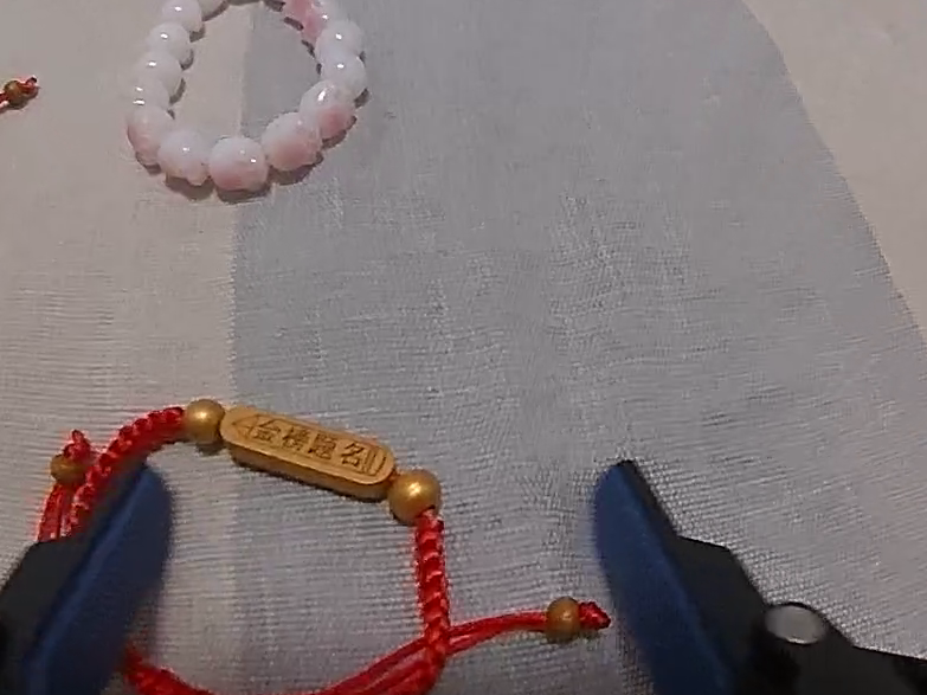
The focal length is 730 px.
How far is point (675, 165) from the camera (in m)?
0.157
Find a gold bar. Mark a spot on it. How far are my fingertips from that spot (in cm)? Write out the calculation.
Where the fingertips would meet: pixel (394, 491), depth ≈ 12.9 cm
Gold bar: pixel (287, 446), depth ≈ 11.3 cm
Ahead = object depth - fingertip depth = 11.3 - 12.9 = -1.6 cm
Right of the fingertips ≈ -1.7 cm
Down from the fingertips ≈ -1.2 cm
Distance = √(ahead² + right² + down²) = √((-1.6)² + (-1.7)² + (-1.2)²) = 2.6 cm
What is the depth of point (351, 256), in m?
0.142
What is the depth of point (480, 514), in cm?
11.3
